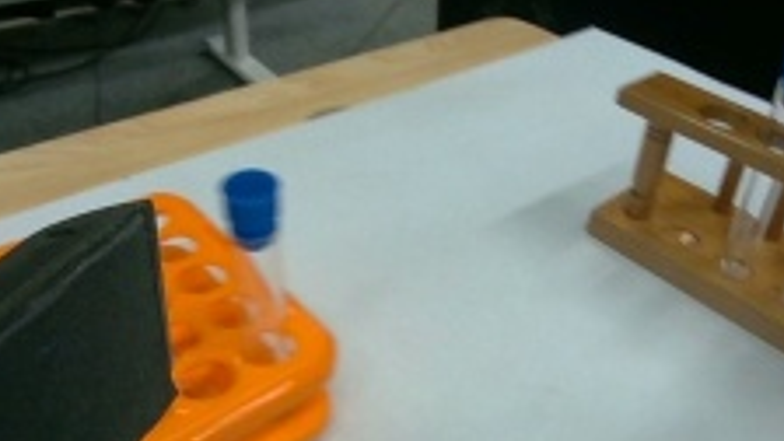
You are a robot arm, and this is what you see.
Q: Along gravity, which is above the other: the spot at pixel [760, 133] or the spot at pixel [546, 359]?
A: The spot at pixel [760, 133].
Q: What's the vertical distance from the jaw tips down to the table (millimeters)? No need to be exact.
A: 168 mm.
